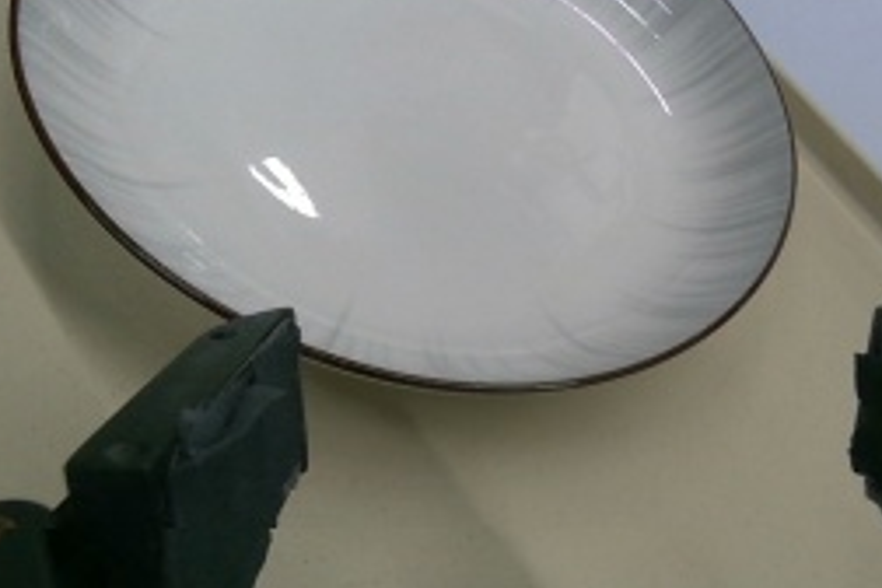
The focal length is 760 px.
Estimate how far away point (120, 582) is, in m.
0.06
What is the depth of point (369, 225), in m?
0.18
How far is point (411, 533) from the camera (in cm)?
15.3
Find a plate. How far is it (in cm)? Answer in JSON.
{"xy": [407, 110], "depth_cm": 20.8}
